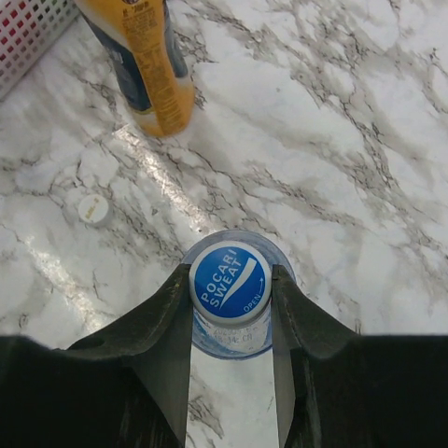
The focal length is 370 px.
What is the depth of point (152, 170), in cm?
36.1
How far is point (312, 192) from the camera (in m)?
0.359
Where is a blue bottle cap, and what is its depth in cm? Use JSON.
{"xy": [231, 273], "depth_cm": 13.1}
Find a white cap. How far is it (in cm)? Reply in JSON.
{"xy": [93, 207], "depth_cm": 33.9}
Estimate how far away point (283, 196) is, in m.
0.358
